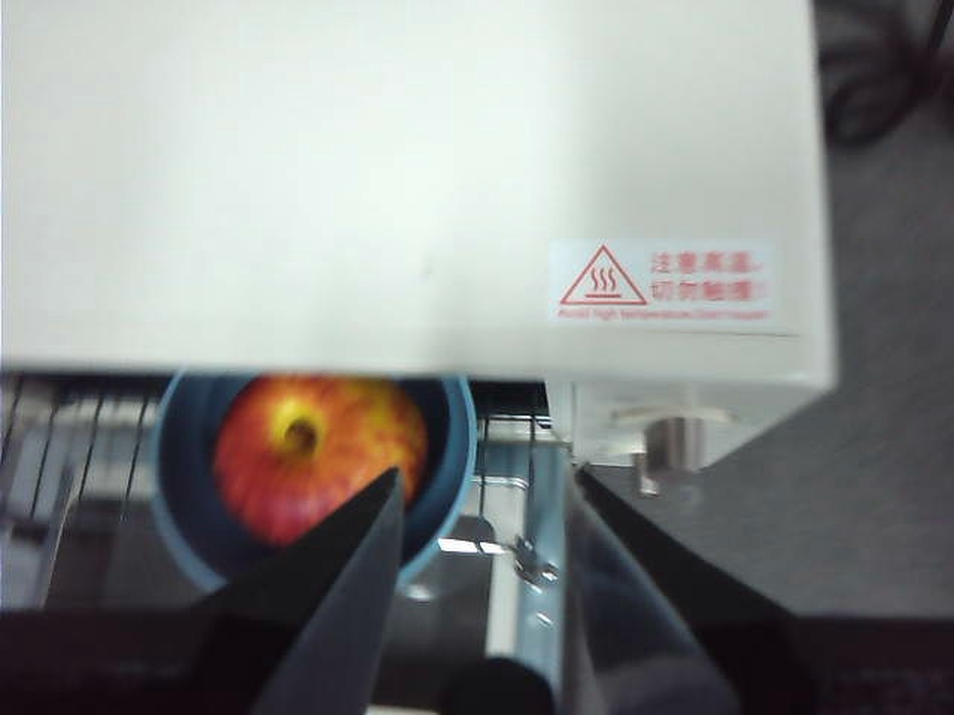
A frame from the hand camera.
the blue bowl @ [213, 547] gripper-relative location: Left: 0.094 metres, down: 0.072 metres and forward: 0.076 metres
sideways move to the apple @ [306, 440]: Left: 0.062 metres
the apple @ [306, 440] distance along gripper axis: 0.087 metres
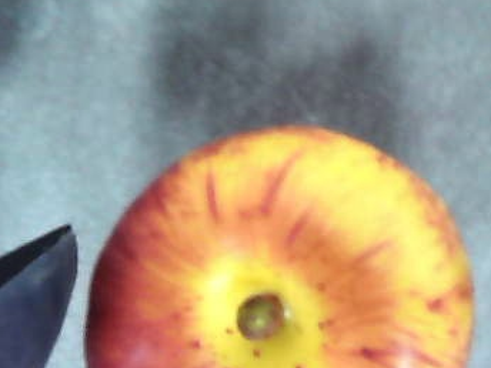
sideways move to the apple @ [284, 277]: Left: 0.004 metres
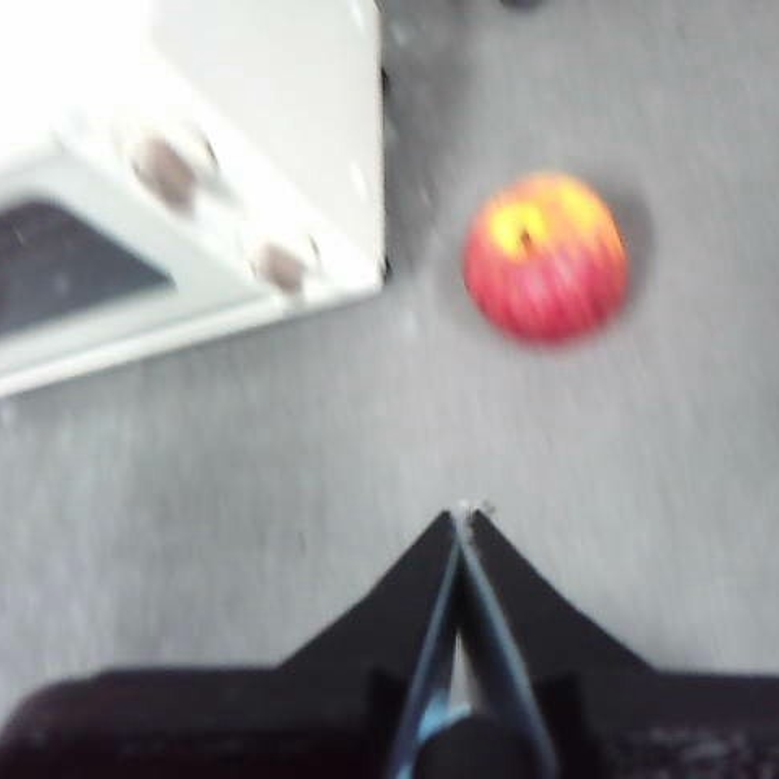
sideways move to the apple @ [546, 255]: Right: 0.037 metres
